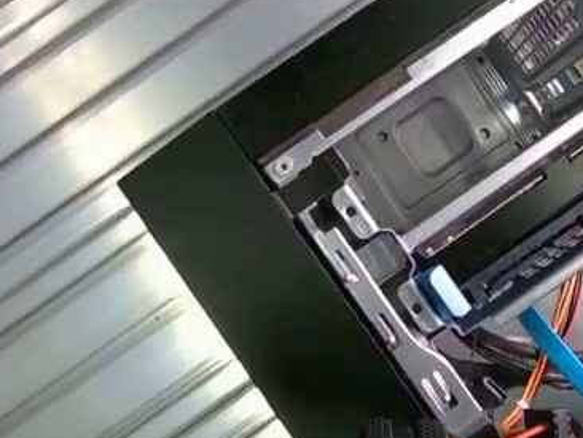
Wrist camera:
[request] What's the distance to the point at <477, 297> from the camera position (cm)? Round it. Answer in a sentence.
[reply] Relative to the camera, the point at <477, 297> sits at a depth of 19 cm.
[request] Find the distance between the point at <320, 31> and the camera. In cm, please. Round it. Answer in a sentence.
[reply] From the viewpoint of this photo, the point at <320, 31> is 36 cm away.
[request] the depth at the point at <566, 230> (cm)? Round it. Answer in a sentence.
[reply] From the lens, the point at <566, 230> is about 19 cm away.
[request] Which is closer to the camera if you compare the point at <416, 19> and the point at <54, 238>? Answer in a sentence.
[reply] Of the point at <54, 238> and the point at <416, 19>, the one nearer the lens is the point at <416, 19>.
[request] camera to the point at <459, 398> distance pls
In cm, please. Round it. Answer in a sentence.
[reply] The camera's distance to the point at <459, 398> comes out to 18 cm.
